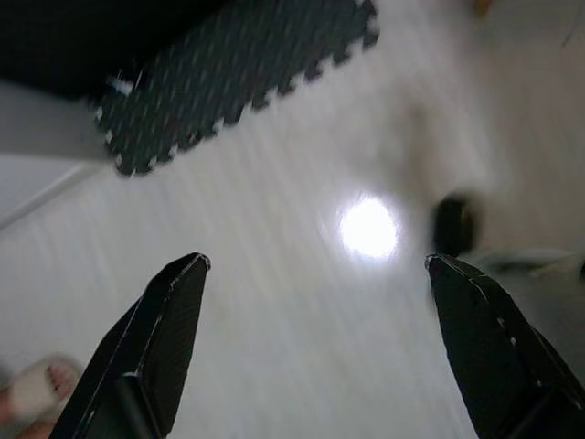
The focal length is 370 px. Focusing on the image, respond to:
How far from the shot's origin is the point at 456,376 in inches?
3.62

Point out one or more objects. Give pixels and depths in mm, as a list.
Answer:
- pale floor (273, 347): 728 mm
- dark foam mat (228, 83): 684 mm

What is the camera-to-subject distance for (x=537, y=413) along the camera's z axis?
0.066 m

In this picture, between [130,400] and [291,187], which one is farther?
[291,187]

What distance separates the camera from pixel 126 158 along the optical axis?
772 mm

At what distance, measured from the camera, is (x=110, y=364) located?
2.68 inches

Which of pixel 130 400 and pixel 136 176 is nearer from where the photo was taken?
pixel 130 400

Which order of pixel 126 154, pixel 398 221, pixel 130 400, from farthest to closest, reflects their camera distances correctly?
pixel 126 154
pixel 398 221
pixel 130 400

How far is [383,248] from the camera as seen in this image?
2.141ft

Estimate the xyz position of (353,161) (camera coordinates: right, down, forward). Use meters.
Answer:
(0.102, -0.099, 0.653)

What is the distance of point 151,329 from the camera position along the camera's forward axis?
0.242 ft

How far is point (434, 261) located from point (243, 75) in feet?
2.093

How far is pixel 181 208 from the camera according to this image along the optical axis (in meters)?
0.764

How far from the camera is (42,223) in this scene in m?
0.875

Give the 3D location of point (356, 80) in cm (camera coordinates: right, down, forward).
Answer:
(10.6, -23.6, 63.9)

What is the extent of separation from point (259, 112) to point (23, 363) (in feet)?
2.704

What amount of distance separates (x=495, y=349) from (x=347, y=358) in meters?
0.658

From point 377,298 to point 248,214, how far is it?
0.942 ft
